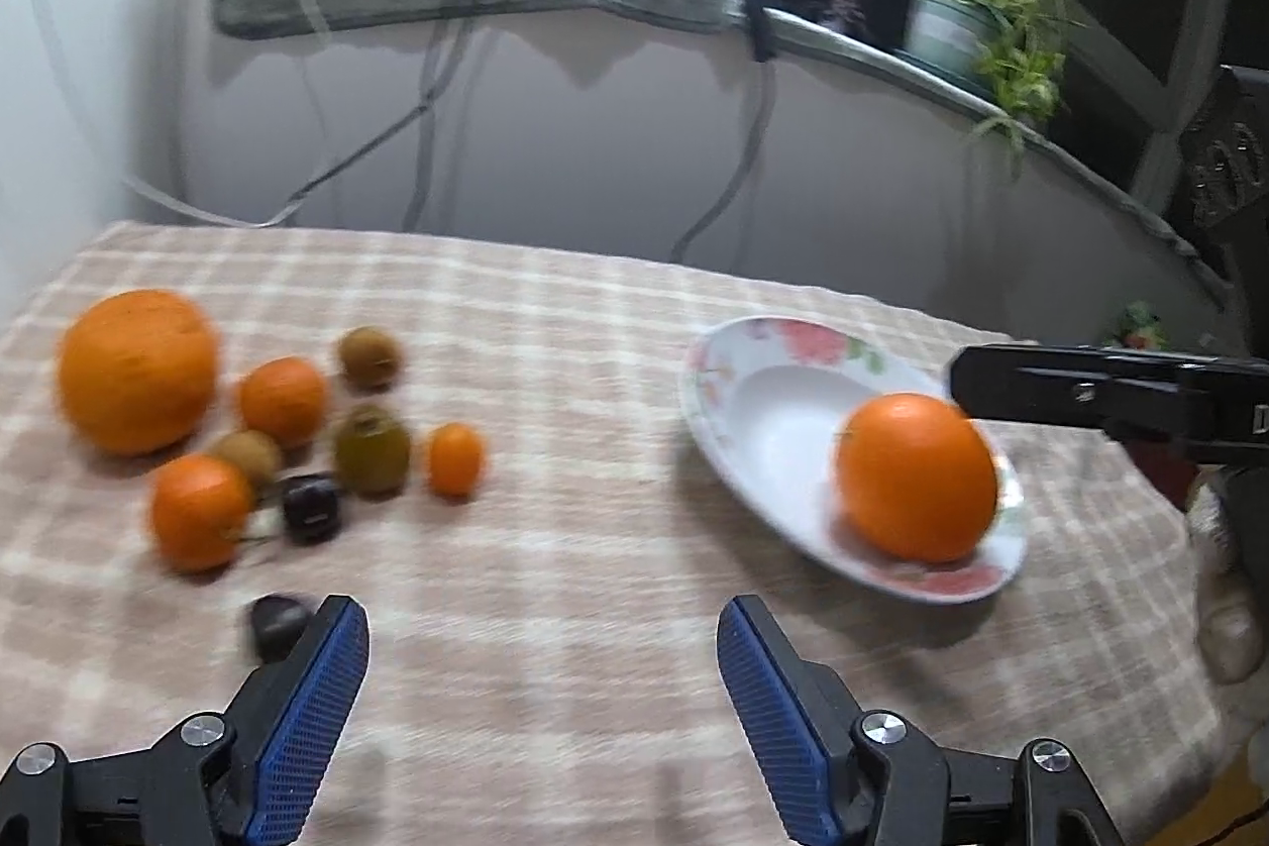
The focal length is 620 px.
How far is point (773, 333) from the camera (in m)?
0.303
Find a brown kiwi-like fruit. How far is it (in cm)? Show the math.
Location: (373, 357)
Opposite edges: (339, 358), (402, 358)
Apparent size = 402 - 339 = 63 px
Physical size ≈ 2.7 cm
Depth = focal length * physical size / apparent size = 620 * 2.7 / 63 = 26.6 cm
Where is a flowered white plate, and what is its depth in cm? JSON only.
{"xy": [765, 389], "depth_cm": 29.1}
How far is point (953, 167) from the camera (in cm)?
49.7
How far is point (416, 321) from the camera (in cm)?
30.7
